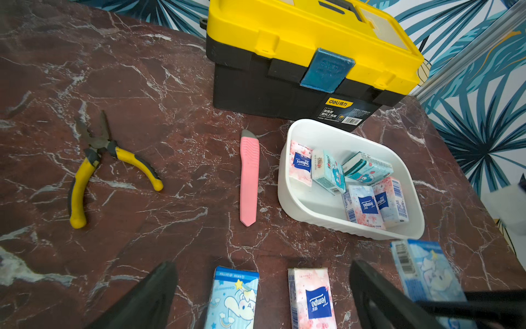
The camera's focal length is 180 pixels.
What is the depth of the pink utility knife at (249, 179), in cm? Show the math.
Real size ≈ 15.3 cm
Edge pixels: (249, 226), (250, 131)
Apparent size = √((250 − 249)² + (226 − 131)²) = 95 px
Distance from the camera = focal length × real size ÷ apparent size = 180 × 15.3 ÷ 95 = 29.0 cm
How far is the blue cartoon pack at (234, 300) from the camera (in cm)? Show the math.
Real size ≈ 5.0 cm
Edge pixels: (210, 297), (255, 304)
Apparent size = √((255 − 210)² + (304 − 297)²) = 46 px
Distance from the camera = focal length × real size ÷ apparent size = 180 × 5.0 ÷ 46 = 19.6 cm
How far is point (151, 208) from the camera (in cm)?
24.4
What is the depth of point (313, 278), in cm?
23.8
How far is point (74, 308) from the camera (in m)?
0.183
